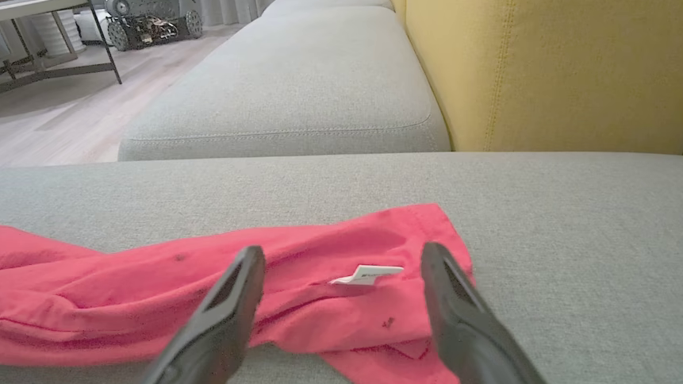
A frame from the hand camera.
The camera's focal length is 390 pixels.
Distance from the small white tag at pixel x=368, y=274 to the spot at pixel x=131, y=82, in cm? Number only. 242.3
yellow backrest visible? Yes
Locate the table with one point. x=11, y=8
